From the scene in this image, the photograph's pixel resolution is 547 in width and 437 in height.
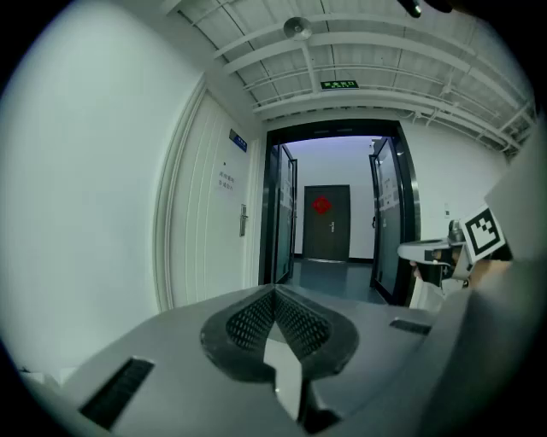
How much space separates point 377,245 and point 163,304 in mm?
2600

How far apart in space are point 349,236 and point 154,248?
4185 millimetres

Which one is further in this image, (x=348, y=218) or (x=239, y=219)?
(x=348, y=218)

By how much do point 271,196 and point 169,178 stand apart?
122.2cm

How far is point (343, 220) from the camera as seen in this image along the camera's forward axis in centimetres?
362.3

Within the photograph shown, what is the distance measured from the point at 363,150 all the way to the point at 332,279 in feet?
13.845

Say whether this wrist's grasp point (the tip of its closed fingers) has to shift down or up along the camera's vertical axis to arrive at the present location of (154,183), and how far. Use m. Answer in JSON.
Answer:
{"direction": "up", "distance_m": 0.244}

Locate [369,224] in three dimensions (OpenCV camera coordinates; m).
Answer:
(2.903, 0.166, 3.334)

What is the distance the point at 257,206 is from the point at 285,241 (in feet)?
2.521

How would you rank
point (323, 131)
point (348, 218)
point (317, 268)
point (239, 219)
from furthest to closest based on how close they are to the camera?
point (348, 218) > point (317, 268) > point (323, 131) > point (239, 219)

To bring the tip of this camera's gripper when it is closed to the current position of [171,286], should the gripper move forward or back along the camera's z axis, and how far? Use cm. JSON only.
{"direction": "forward", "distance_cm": 49.6}

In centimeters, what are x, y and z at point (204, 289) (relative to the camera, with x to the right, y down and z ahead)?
(-51.7, 53.8, 84.6)

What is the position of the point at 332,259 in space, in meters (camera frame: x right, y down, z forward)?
(1.825, 1.206, 3.611)

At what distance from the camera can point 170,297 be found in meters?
0.574

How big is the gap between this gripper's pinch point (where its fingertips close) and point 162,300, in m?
0.842

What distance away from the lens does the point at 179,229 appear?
27.60 inches

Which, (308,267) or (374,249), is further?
(308,267)

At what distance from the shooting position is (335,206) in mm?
3745

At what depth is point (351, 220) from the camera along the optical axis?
3533 millimetres

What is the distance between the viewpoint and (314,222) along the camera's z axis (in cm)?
391.5

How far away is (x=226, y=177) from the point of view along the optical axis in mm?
1084

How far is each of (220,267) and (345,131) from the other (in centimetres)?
226.2

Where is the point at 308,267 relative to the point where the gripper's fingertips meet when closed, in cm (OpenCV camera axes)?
(88.7, 116.8, 297.3)

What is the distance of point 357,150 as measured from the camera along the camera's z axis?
3616mm

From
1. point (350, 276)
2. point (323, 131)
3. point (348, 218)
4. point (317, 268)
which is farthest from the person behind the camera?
point (348, 218)

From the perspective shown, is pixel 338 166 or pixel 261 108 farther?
pixel 338 166

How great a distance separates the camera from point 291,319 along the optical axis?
8.0 cm
